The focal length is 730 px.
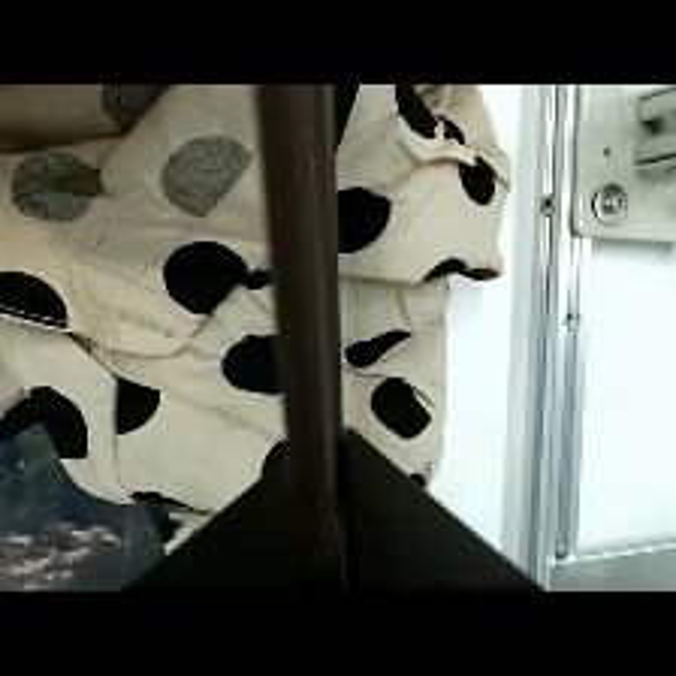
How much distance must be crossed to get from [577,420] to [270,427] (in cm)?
17.5

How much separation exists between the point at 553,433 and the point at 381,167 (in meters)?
0.178

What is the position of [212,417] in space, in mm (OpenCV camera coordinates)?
(-36, 24, 257)

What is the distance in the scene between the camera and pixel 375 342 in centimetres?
28.4

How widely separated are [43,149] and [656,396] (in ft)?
1.039

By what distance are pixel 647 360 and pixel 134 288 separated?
271 mm

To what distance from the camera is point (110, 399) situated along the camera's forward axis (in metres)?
0.246

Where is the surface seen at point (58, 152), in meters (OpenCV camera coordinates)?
(-0.082, -0.064, 0.233)

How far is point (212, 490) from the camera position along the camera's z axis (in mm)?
257

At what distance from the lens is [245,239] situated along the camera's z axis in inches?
9.11

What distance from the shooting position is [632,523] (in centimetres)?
37.9

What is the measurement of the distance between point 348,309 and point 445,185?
5.6 cm

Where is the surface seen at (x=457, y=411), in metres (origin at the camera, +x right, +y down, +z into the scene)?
(0.066, 0.029, 0.336)

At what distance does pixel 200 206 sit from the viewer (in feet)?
0.729

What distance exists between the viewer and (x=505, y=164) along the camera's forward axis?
287 millimetres

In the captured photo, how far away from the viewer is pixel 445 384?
1.026ft

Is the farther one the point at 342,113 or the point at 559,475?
the point at 559,475

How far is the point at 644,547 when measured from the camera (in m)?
0.376

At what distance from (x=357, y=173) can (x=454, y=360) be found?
12.5cm

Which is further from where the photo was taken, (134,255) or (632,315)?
(632,315)

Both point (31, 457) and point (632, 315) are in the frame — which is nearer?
point (31, 457)
